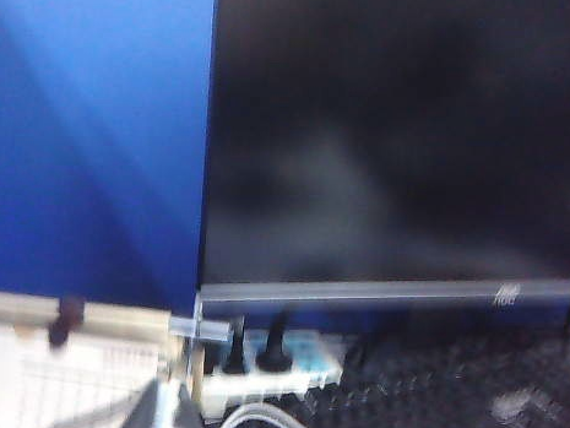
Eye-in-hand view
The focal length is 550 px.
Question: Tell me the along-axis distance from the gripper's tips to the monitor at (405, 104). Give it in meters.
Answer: ~0.385 meters.

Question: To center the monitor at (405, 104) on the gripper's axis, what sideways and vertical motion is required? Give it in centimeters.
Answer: 16.5 centimeters right and 10.7 centimeters down.

